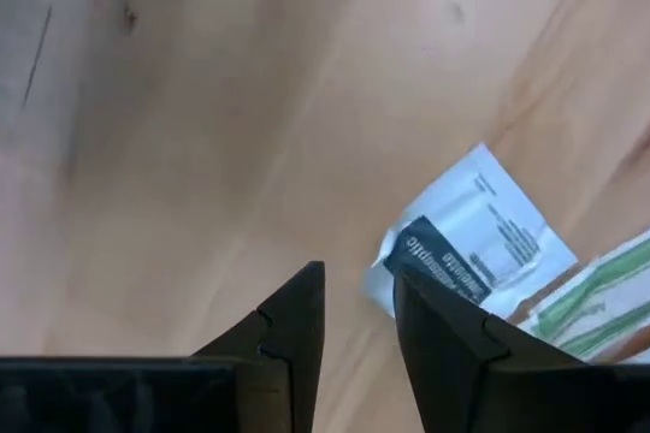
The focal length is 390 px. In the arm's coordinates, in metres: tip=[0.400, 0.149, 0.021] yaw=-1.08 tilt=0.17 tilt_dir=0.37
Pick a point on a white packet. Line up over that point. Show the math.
White packet: at (639, 286)
Where the gripper would land: (358, 269)
Error right in the picture ≈ 0.096 m
Error up in the picture ≈ -0.008 m
Picture right, in the arm's axes = (cos(yaw), sin(yaw)) = (cos(-1.08), sin(-1.08)) = (0.471, -0.882)
Picture up, in the arm's axes = (-sin(yaw), cos(yaw)) = (0.882, 0.471)
Move = error right × picture right + error up × picture up = 0.096 × (0.471, -0.882) + (-0.008) × (0.882, 0.471) = (0.038, -0.088) m
Target = tip + move = (0.400, 0.149) + (0.038, -0.088) = (0.438, 0.061) m
Length of the move = √(0.038² + (-0.088)²) = 0.096 m
Lined up already (within 0.02 m)? 0.096 ≥ 0.02, so no
